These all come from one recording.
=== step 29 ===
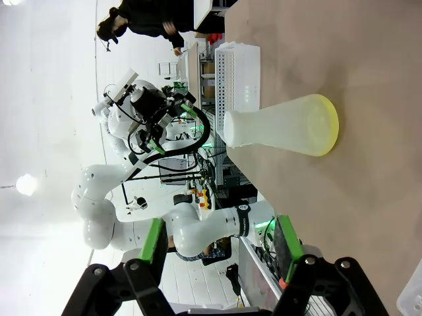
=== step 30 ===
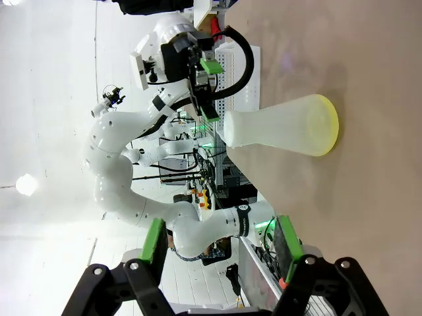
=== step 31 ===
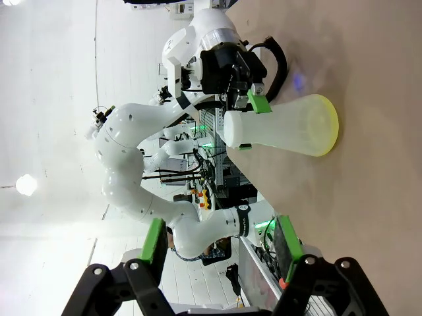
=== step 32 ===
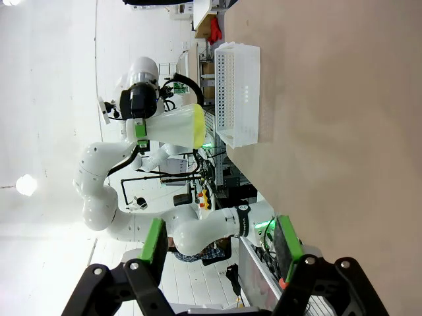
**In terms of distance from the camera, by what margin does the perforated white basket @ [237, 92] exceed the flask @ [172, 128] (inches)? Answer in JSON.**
{"answer_in": 3.6}

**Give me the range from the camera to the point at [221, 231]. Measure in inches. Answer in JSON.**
{"answer_in": 33.2}

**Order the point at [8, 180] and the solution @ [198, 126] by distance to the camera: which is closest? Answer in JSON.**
{"answer": "solution @ [198, 126]"}

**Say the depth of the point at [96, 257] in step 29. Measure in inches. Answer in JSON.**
{"answer_in": 134.1}

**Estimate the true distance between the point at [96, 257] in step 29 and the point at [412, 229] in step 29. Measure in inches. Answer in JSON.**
{"answer_in": 163.1}

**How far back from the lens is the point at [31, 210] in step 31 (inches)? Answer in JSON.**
{"answer_in": 169.1}

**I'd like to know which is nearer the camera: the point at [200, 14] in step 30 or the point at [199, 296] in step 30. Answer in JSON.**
{"answer": "point at [200, 14] in step 30"}

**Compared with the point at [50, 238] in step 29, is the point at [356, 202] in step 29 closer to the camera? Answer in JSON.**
{"answer": true}

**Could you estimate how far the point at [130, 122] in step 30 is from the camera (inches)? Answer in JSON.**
{"answer_in": 22.0}

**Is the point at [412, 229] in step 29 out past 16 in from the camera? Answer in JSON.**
{"answer": false}

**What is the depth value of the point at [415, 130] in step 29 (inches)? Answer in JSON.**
{"answer_in": 7.7}

